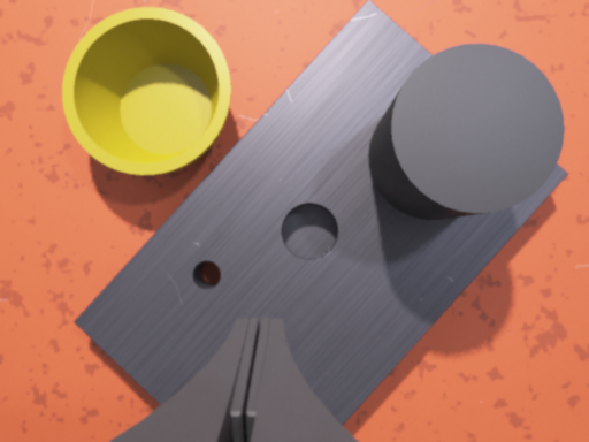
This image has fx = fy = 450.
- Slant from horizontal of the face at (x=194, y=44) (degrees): 75
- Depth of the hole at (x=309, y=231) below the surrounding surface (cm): 1.2
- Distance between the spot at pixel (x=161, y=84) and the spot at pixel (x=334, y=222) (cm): 10.3
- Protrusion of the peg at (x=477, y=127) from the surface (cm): 5.1
